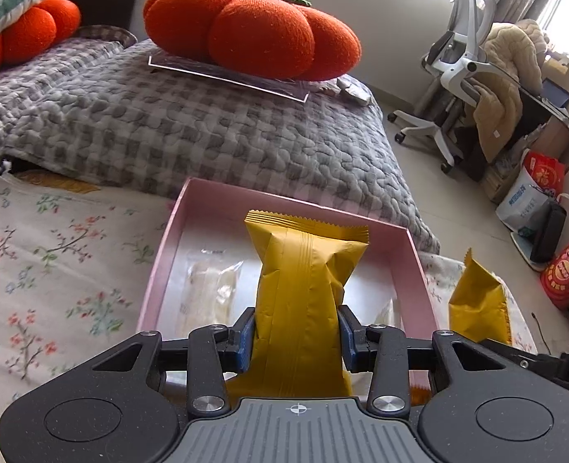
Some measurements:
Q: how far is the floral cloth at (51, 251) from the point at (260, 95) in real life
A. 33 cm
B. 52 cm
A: A
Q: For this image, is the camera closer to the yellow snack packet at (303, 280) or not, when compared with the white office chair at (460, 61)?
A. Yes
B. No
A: A
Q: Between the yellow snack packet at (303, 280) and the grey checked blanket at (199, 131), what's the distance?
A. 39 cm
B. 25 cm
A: B
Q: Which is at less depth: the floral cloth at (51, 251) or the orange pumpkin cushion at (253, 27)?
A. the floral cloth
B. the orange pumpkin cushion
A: A
